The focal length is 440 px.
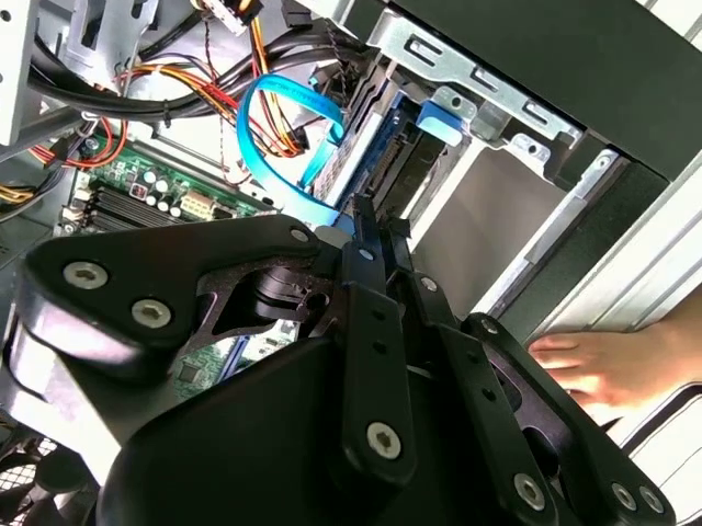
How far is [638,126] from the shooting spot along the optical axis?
0.15m

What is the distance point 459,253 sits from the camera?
27.0 centimetres

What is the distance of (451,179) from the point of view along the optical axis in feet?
0.58

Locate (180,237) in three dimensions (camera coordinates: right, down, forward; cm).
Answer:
(-3.5, -0.5, 8.9)

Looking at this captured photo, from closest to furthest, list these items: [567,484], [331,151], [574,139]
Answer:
[567,484] → [574,139] → [331,151]

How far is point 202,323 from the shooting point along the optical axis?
0.09m

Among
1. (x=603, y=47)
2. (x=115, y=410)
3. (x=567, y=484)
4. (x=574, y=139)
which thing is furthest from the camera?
(x=574, y=139)

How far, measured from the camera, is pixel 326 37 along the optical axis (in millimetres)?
224

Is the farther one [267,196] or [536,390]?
[267,196]

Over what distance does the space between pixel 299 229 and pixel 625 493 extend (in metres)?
0.09

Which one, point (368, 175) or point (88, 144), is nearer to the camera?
point (368, 175)

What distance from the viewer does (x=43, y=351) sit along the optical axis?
67mm

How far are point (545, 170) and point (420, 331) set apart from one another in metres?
0.10

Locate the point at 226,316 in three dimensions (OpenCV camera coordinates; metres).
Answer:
(-0.030, 0.014, 0.108)

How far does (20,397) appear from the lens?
0.07 metres

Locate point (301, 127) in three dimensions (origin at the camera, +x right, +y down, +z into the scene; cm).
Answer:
(-3.3, -9.2, 29.8)

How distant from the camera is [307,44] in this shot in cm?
22.4

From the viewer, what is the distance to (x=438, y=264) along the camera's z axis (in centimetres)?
29.4

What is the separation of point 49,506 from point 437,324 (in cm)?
33.6

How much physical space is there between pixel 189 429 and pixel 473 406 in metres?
0.05

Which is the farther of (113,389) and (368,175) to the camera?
(368,175)

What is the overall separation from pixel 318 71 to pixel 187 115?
86 mm

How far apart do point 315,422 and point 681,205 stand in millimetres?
399
